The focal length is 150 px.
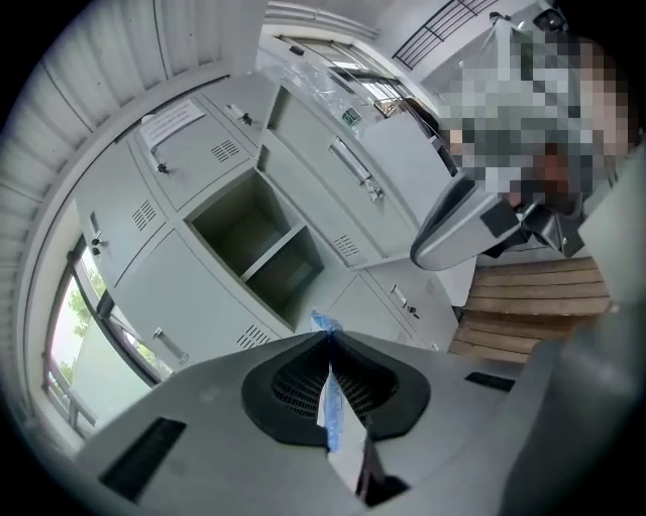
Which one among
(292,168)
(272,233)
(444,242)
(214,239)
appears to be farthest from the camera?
(272,233)

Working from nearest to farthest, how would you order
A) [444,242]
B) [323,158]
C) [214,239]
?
1. [444,242]
2. [323,158]
3. [214,239]

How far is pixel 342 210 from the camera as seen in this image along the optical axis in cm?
31.7

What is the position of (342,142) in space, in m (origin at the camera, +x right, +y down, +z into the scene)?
(0.029, -0.192, 0.219)

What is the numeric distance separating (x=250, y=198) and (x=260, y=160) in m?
0.263

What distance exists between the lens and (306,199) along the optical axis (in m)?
0.377

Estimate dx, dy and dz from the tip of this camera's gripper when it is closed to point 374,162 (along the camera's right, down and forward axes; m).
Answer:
(0.073, -0.209, 0.111)

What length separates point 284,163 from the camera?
1.034ft

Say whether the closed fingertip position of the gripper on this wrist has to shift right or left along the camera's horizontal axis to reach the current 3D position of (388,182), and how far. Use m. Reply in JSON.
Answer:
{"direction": "right", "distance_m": 0.095}

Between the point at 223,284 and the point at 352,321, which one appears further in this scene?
the point at 352,321

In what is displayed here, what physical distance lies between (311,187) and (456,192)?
0.922 feet

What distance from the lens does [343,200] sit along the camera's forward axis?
31.1 cm

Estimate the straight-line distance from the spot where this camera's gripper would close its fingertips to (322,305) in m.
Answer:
0.318

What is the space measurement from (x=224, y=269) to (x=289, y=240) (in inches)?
8.02

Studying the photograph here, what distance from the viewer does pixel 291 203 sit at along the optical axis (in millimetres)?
408

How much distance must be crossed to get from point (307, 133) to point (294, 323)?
18.86 inches

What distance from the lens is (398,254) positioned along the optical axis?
31.0 cm

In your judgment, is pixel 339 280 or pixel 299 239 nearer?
pixel 339 280

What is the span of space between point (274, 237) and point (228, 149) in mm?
469

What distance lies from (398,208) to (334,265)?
36.5 cm

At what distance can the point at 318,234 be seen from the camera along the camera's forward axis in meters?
0.432

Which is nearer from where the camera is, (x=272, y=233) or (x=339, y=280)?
(x=339, y=280)

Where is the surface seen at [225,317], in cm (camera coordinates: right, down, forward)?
(-24.2, 14.8, 31.7)

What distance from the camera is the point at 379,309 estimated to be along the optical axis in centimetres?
48.8

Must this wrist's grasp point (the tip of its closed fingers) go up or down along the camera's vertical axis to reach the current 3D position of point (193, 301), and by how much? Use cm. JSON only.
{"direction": "down", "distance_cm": 5.4}

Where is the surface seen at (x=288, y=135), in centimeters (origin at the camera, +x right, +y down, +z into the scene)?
(-7.9, -25.7, 26.7)

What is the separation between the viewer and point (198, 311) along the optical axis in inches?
11.47
